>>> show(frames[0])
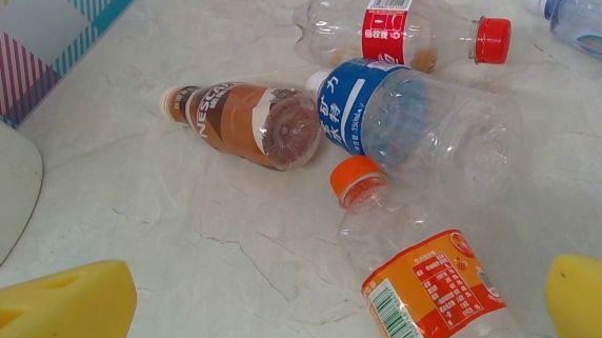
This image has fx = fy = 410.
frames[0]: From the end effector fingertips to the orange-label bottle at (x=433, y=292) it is 0.104 meters.
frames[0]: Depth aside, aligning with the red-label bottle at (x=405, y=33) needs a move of 0.047 meters right and 0.005 meters up.
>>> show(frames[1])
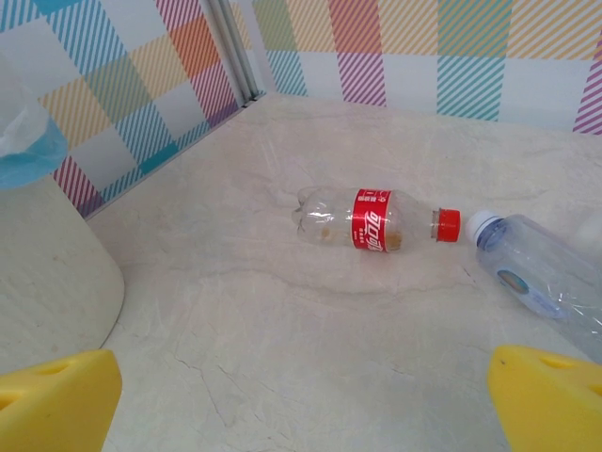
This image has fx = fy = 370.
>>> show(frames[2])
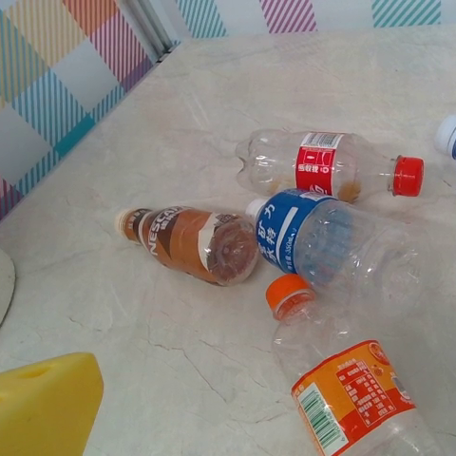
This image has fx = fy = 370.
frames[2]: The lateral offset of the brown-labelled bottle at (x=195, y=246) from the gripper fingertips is 0.064 meters left.
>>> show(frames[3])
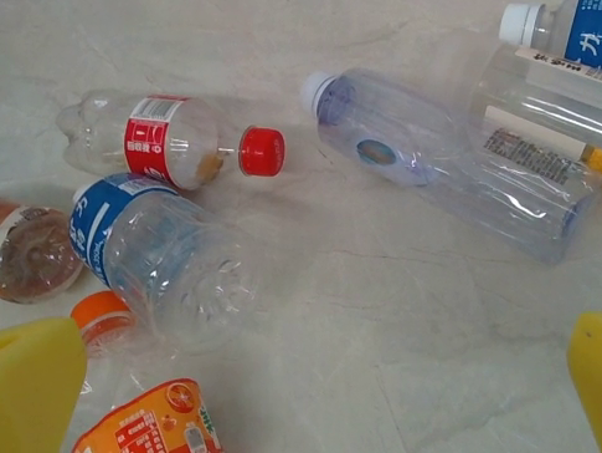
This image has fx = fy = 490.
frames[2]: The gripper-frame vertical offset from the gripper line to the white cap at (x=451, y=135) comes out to 0.010 meters up.
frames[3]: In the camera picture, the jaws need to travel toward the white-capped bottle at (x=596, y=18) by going up.
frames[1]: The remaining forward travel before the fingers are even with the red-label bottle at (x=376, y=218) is 0.240 meters.
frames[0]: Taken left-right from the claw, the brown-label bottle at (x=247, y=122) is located 0.057 meters left.
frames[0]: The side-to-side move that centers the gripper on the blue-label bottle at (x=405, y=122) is 0.038 meters right.
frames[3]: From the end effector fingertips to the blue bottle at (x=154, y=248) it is 0.168 meters.
